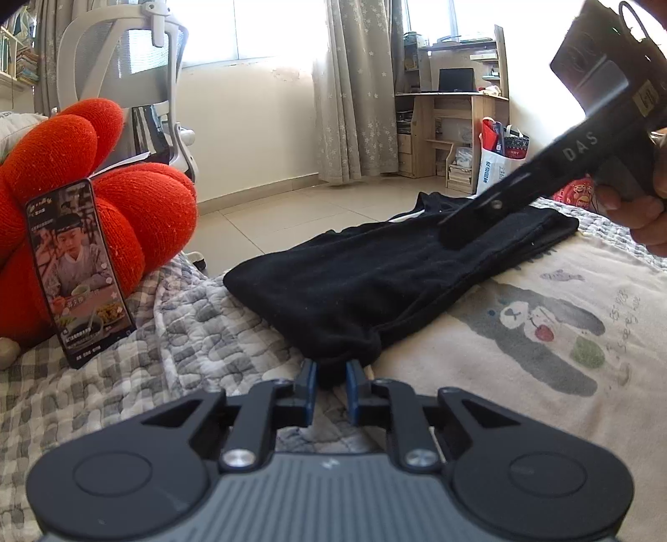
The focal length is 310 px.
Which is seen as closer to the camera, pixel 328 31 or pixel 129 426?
pixel 129 426

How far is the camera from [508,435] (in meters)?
0.061

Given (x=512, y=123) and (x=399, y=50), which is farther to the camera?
(x=399, y=50)

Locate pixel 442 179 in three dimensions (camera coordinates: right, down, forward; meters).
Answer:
(0.924, -0.938, 2.315)

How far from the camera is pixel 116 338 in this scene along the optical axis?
0.229 metres

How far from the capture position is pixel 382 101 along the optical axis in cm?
206.5

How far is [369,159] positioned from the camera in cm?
222.4

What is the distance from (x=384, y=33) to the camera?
178.9cm

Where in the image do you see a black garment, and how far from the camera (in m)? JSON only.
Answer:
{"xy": [374, 283], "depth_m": 0.225}

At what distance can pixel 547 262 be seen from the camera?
25.3 centimetres

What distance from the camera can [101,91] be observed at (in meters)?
0.516

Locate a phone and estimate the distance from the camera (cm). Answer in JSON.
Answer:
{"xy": [79, 271], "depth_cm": 21.1}

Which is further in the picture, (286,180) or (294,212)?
(286,180)

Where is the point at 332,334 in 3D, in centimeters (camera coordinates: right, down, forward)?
(0.2, 2.4, 18.2)

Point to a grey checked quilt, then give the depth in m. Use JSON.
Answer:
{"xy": [187, 333], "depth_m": 0.220}

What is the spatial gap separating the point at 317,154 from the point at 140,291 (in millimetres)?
2182

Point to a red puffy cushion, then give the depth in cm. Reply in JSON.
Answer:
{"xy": [137, 209], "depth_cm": 28.0}

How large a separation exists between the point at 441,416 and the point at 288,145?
7.749ft

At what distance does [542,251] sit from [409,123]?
2.339 metres

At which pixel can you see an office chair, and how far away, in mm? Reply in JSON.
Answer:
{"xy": [125, 74], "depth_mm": 561}

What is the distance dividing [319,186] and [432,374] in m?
2.299

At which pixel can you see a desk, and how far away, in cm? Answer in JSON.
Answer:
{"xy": [483, 111], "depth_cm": 163.1}

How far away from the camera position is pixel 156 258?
31.3 cm
